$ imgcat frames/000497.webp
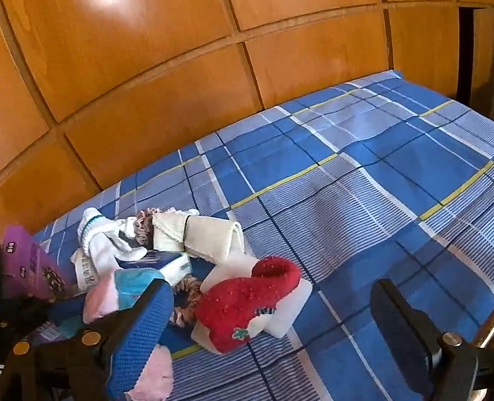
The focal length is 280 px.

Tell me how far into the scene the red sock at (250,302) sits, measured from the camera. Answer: 19.9 centimetres.
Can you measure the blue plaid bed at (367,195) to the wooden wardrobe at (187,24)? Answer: 41.5 centimetres.
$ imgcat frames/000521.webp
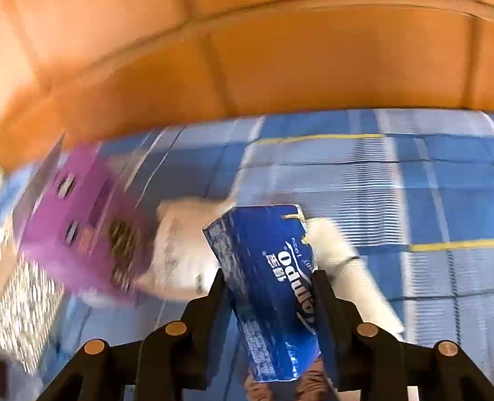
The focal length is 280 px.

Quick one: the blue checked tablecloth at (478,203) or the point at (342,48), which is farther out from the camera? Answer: The point at (342,48).
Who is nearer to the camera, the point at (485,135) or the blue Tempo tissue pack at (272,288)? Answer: The blue Tempo tissue pack at (272,288).
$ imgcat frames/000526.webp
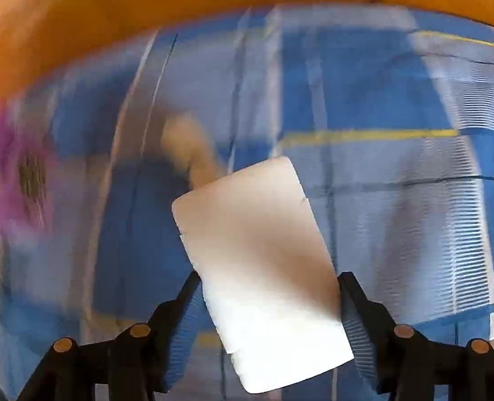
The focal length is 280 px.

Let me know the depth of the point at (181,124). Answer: 23.0 centimetres.
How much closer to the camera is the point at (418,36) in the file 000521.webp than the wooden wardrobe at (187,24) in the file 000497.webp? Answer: 14.8 centimetres.
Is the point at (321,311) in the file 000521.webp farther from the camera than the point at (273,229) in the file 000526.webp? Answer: No.
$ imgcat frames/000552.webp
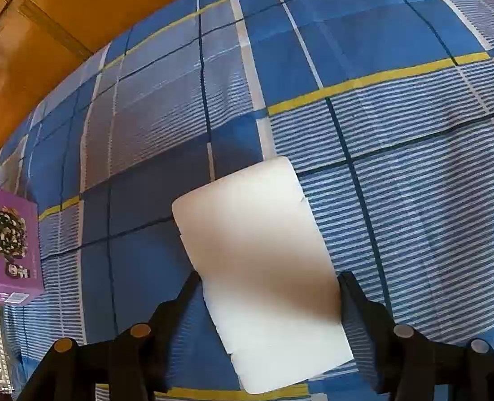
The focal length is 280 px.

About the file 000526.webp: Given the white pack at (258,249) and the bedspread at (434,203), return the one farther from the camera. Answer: The bedspread.
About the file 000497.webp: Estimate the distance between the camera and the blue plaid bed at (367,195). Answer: 30.3 centimetres.
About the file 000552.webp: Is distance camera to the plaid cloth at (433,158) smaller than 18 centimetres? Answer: Yes.
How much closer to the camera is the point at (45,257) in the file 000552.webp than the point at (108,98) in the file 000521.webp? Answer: 24.2 centimetres.
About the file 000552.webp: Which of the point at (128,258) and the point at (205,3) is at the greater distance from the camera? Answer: The point at (205,3).
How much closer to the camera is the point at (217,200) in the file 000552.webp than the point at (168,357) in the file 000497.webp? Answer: 9.0 centimetres.
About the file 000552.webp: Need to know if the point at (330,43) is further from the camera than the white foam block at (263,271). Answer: Yes.
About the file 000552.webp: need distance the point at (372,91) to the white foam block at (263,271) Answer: 12.0 centimetres.
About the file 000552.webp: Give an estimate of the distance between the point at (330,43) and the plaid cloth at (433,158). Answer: 10.5 centimetres.
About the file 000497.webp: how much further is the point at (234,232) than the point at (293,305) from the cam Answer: 6.1 centimetres.
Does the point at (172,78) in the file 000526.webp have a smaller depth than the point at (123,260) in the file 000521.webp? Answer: No.
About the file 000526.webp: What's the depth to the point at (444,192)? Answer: 19.3 centimetres.
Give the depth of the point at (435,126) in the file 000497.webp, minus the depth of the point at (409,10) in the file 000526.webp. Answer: 7.4 centimetres.
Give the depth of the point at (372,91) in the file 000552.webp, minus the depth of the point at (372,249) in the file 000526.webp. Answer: -5.0 centimetres.
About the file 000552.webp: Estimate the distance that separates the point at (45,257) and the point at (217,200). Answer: 22.4 centimetres.
